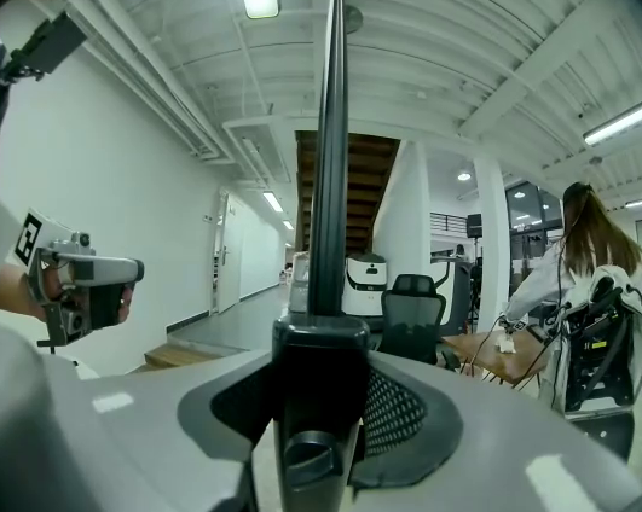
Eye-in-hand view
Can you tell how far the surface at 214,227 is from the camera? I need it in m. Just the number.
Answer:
2.67
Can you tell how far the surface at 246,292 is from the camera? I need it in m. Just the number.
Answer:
4.04
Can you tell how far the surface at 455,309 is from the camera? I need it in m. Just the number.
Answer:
1.89
